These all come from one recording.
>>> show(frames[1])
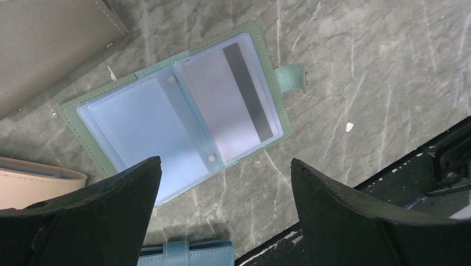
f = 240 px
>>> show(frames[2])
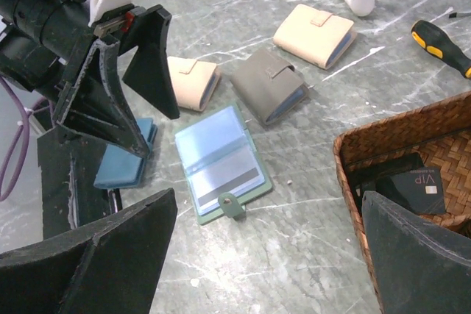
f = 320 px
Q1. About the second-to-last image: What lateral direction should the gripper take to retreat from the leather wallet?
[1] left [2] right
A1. 2

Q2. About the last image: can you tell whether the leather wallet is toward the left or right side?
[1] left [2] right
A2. 2

